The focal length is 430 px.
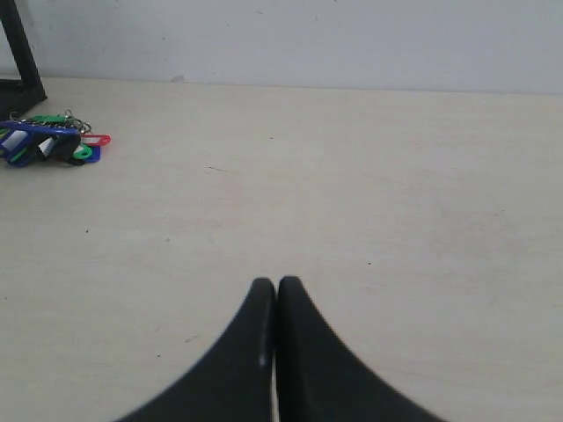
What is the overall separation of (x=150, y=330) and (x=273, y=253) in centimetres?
11.5

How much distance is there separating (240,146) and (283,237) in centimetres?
17.1

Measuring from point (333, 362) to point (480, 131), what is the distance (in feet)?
1.778

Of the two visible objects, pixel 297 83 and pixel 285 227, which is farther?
pixel 297 83

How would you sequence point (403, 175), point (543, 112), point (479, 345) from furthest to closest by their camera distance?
point (543, 112) > point (403, 175) > point (479, 345)

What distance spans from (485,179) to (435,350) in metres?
0.233

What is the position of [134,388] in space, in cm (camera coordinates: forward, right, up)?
(27.5, -9.2, -12.3)

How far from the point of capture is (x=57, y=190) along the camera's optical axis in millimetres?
448

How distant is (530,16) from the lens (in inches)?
22.73

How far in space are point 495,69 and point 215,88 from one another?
40.9 centimetres

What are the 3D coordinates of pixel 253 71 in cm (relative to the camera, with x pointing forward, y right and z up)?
(65.9, -4.0, 18.4)

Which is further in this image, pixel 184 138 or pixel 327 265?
pixel 184 138

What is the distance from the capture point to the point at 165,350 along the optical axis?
297mm

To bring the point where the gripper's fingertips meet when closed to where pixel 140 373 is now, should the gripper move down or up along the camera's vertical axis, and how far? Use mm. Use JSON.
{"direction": "down", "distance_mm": 85}

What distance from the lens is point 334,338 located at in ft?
0.283

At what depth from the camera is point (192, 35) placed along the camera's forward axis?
633 millimetres

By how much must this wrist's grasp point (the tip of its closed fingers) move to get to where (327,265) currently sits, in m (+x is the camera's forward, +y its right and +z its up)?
(0.241, 0.040, -0.028)

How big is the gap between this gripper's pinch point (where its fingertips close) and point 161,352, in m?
0.207

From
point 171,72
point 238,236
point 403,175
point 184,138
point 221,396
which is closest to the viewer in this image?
point 221,396

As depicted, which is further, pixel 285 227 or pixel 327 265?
pixel 285 227

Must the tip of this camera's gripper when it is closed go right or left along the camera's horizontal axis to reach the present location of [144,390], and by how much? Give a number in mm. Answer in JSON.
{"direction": "left", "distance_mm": 84}

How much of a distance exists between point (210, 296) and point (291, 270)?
2.70 inches

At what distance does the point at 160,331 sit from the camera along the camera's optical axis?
0.309 metres

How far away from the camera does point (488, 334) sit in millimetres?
307

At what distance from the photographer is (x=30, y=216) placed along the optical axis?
0.414m

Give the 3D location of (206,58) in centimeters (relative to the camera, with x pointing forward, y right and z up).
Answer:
(65.2, -11.1, 20.2)

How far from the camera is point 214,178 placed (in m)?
0.467
